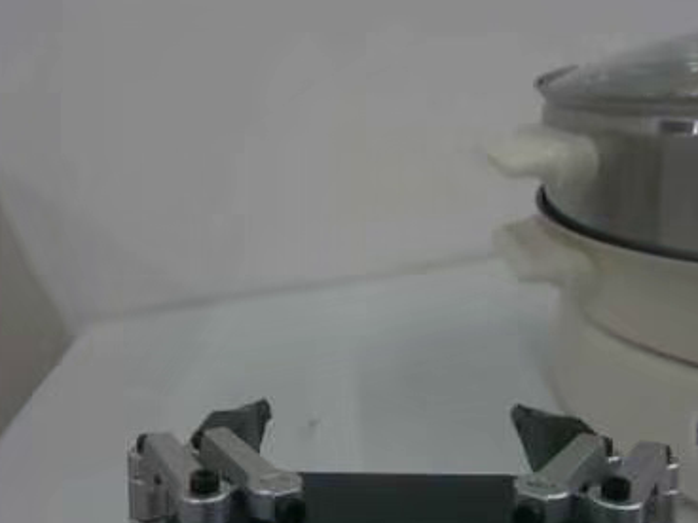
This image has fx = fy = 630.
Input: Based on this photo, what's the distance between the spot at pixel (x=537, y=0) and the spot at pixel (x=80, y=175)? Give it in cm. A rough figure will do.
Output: It comes to 50 cm.
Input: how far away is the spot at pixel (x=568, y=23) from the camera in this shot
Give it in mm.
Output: The depth is 628 mm.
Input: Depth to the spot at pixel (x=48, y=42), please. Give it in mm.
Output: The camera is 616 mm from the spot at pixel (x=48, y=42).
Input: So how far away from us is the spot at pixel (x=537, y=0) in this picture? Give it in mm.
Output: About 620 mm.
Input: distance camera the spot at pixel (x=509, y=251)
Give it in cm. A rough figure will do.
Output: About 37 cm from the camera.
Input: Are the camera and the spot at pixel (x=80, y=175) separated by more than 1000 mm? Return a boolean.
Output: False
